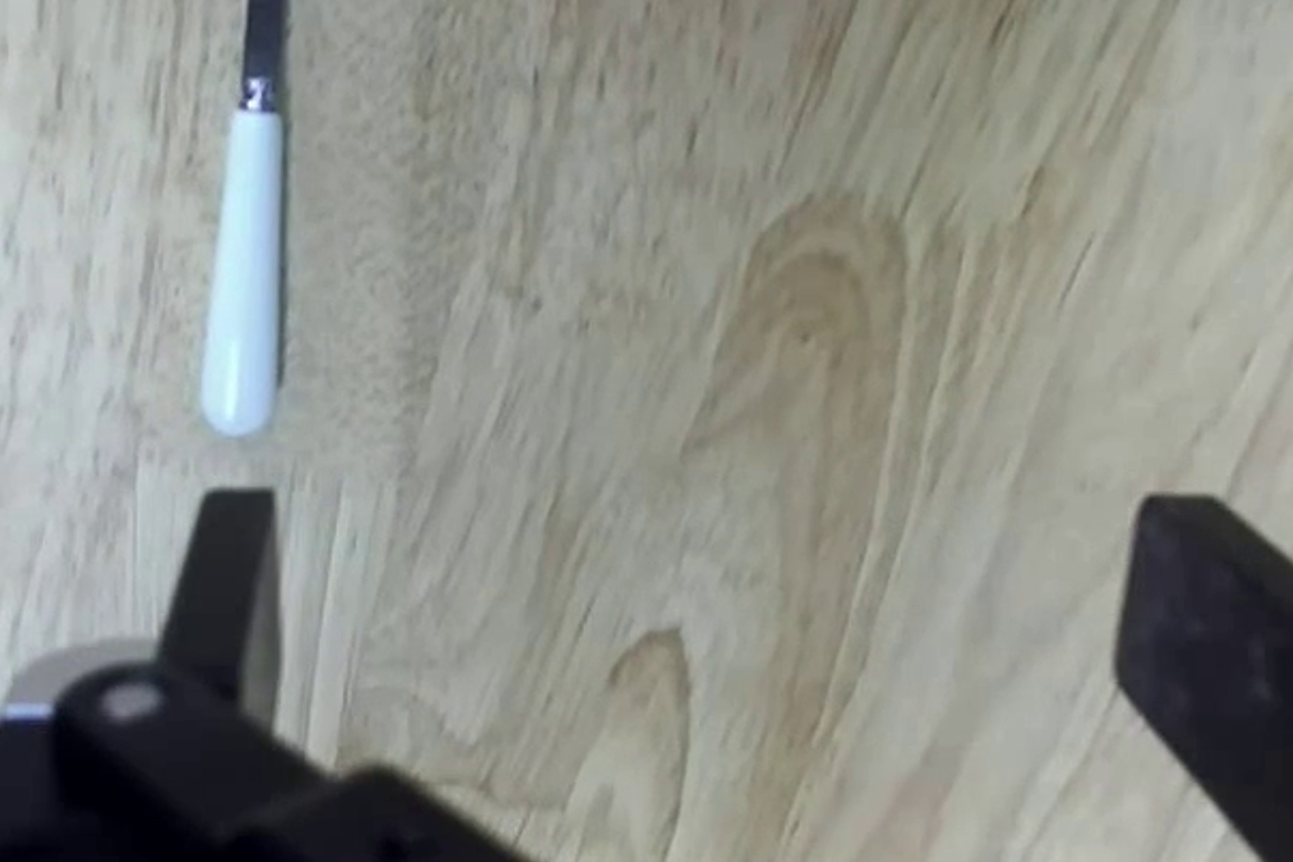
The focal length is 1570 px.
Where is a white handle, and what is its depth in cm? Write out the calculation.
Position in the image: (249, 209)
Opposite edges: (235, 436), (258, 113)
Size in pixels = √((258 − 235)² + (436 − 113)²) = 324 px
Physical size ≈ 6.0 cm
Depth = focal length × physical size ÷ size in pixels = 1570 × 6.0 ÷ 324 = 29.1 cm
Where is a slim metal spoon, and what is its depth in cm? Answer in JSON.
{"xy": [241, 363], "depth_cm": 28.2}
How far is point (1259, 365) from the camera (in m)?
0.30
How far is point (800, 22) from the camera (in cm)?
26.9
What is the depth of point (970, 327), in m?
0.29
